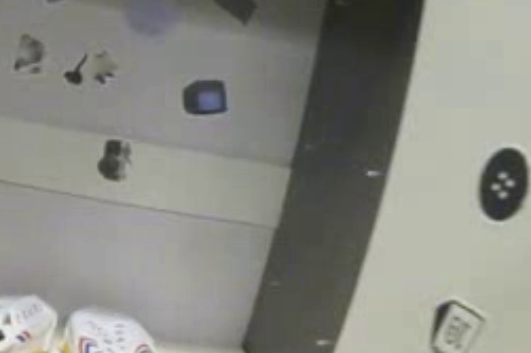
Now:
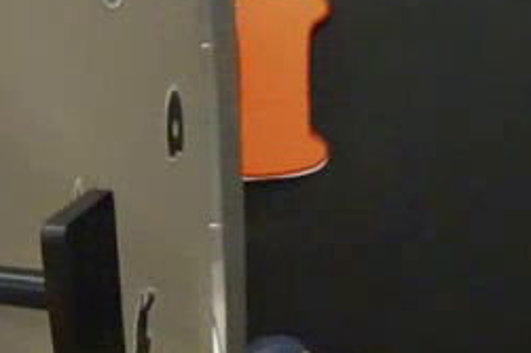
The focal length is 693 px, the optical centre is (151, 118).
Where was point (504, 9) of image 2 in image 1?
out of view
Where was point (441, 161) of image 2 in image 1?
hidden
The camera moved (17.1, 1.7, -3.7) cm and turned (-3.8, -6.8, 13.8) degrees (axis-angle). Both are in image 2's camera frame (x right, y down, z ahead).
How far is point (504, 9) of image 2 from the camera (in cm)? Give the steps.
Match in image 1: out of view, so can't triangulate
Estimated depth ≈ 89.2 cm
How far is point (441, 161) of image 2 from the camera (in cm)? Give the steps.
Match in image 1: hidden, so can't triangulate
Estimated depth ≈ 93.2 cm
